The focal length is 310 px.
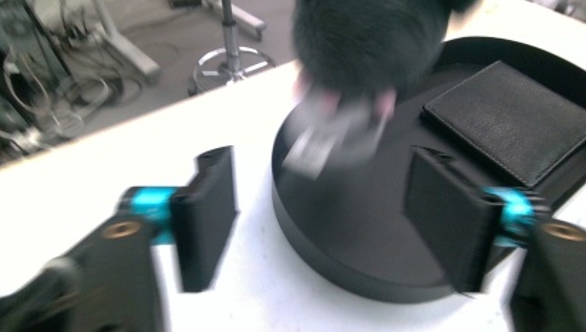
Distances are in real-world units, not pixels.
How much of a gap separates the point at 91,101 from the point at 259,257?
4.368ft

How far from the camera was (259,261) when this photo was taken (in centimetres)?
18.0

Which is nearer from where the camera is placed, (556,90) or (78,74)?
(556,90)

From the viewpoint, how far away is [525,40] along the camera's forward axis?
1.263ft

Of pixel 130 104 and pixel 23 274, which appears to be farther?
pixel 130 104

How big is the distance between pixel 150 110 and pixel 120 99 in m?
0.150

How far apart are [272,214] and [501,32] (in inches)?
15.97

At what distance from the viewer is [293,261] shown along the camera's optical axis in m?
0.180

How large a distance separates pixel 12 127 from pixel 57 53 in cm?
32.9

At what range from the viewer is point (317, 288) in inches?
6.73

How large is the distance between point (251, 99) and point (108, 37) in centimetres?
149.0

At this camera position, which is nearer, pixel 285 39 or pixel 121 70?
pixel 121 70

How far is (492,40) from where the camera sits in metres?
0.293

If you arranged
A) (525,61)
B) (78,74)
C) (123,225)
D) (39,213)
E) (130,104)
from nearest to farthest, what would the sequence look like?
(123,225), (39,213), (525,61), (130,104), (78,74)

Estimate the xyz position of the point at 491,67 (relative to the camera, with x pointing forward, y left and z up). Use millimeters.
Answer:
(280, -182, 90)

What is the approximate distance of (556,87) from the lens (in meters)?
0.279

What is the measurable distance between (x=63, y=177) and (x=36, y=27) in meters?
1.253

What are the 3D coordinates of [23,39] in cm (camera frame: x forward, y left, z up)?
(108.5, 94.8, 44.5)

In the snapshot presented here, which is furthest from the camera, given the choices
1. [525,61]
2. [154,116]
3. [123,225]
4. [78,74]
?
[78,74]

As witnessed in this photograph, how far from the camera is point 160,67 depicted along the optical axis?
4.260 feet

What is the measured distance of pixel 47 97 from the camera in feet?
3.956

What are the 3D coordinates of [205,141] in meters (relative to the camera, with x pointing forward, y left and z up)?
(0.240, 0.068, 0.019)

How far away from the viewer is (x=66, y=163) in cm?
22.7
